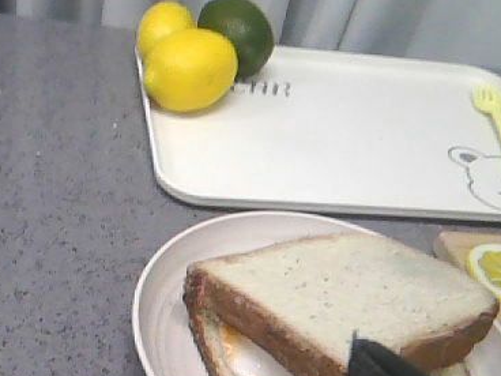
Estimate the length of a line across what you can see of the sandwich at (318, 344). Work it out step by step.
Physical size ≈ 14.7 cm
Opposite edges: (208, 370), (497, 304)
Size in pixels = √((497 - 208)² + (370 - 304)²) = 296 px
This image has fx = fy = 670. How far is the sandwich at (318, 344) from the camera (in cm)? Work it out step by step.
Depth = focal length × physical size / size in pixels = 670 × 14.7 / 296 = 33.3 cm
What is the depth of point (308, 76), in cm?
64.1
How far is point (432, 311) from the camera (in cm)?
31.9
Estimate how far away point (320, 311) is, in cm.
30.7
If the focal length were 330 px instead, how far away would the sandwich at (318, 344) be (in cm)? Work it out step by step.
Depth = focal length × physical size / size in pixels = 330 × 14.7 / 296 = 16.4 cm
